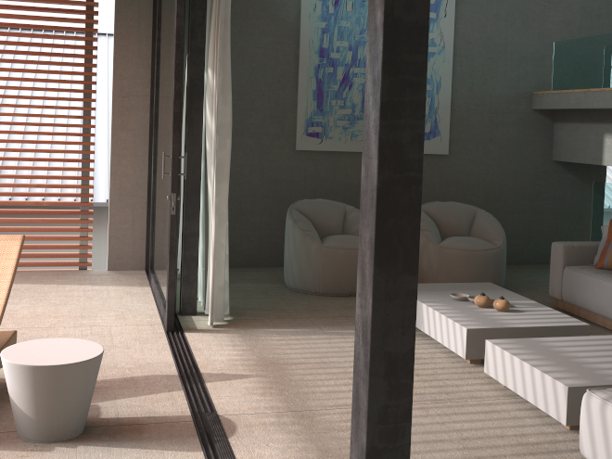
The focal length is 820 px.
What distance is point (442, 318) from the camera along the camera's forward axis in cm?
563

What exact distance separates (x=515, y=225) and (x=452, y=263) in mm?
2114

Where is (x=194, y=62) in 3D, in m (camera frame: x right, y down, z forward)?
(-0.85, -1.27, 6.15)

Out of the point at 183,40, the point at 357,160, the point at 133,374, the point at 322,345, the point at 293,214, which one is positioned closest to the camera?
the point at 133,374

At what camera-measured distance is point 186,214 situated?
6300 mm

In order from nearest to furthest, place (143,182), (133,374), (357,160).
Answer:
(133,374) → (143,182) → (357,160)

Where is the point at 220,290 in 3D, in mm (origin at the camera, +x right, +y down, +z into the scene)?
(-634, 448, 6146)

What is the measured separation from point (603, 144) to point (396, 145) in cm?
696

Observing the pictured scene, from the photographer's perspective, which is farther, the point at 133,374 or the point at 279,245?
the point at 279,245

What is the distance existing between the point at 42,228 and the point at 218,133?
2933 millimetres

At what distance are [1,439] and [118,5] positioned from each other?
506 centimetres

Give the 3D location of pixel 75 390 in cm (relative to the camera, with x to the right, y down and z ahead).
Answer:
(-107, 75, 392)

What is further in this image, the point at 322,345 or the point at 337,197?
the point at 337,197

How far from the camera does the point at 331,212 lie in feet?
25.6

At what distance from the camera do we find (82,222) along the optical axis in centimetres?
814

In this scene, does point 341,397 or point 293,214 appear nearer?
point 341,397

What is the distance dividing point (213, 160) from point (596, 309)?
3.20m

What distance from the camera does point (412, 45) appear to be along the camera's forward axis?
1.99 metres

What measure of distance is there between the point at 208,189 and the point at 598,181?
17.2 feet

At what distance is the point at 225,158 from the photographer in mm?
6022

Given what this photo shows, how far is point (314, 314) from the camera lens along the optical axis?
659cm

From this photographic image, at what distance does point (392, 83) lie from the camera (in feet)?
6.54

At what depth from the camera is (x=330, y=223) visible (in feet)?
25.3
